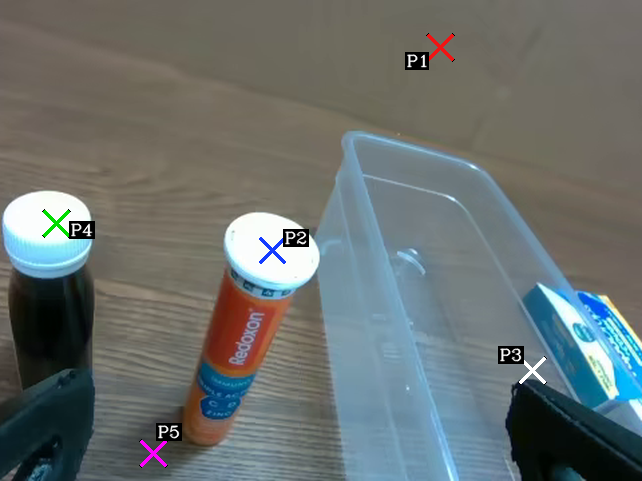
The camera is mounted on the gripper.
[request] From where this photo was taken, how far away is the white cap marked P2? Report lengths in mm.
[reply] Approximately 149 mm.
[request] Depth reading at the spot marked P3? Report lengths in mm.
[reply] Approximately 284 mm.
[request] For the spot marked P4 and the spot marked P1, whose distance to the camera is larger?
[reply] That's the spot marked P1.
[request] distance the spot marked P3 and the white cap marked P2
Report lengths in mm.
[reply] approx 219 mm
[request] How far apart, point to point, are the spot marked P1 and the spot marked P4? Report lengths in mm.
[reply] Approximately 554 mm.
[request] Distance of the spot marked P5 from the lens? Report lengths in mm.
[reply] It's about 212 mm away.
